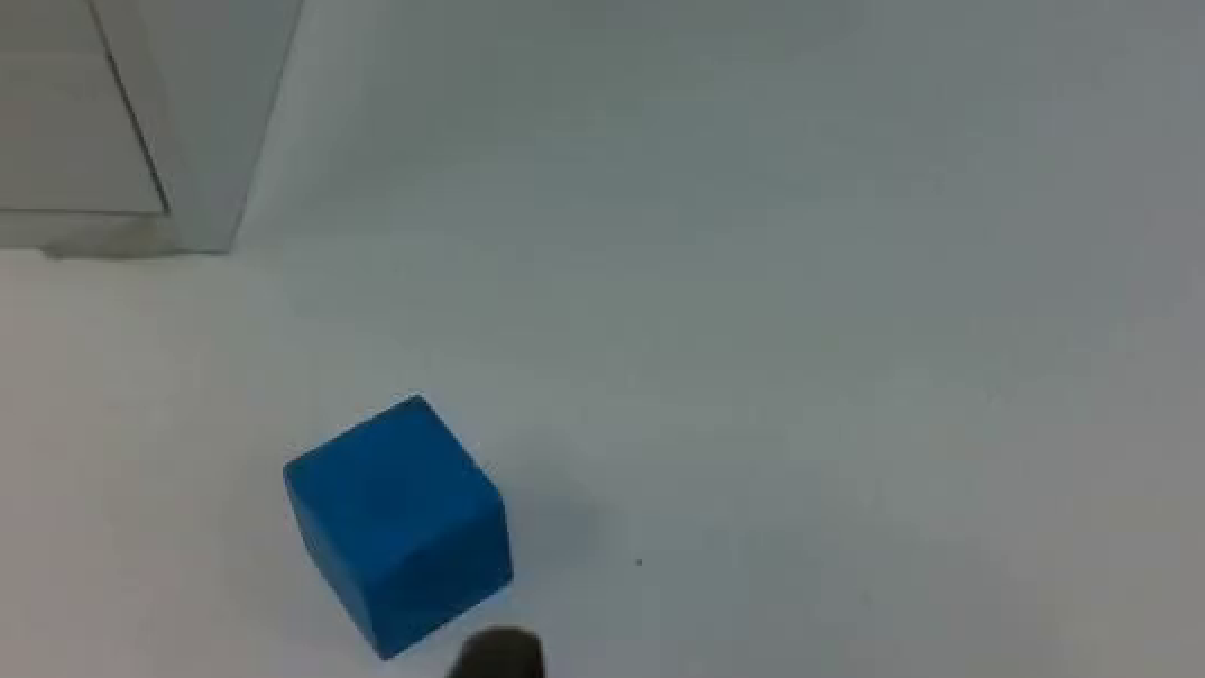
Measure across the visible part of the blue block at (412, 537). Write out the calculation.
Actual size ≈ 6.6 cm
Endpoints: (347, 432), (459, 611)
Size in pixels = sqrt((459 - 347)^2 + (611 - 432)^2) = 211 px
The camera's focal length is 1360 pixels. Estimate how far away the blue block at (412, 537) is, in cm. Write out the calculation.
Depth = focal length * actual size / size in pixels = 1360 * 6.6 / 211 = 42.5 cm
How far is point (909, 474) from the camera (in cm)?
46.4
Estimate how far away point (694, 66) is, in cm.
60.2
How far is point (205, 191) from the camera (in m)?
0.51
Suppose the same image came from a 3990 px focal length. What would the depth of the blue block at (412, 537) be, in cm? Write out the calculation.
Depth = focal length * actual size / size in pixels = 3990 * 6.6 / 211 = 124.8 cm
